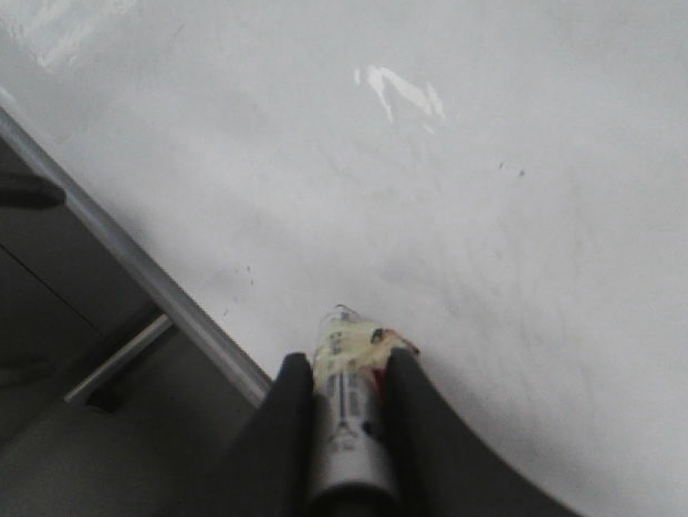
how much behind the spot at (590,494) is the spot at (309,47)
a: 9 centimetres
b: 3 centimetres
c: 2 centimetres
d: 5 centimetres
d
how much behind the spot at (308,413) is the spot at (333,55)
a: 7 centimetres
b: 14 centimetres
b
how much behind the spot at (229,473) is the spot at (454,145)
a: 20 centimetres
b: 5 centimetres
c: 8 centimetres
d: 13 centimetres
d
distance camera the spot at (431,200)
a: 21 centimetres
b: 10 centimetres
a
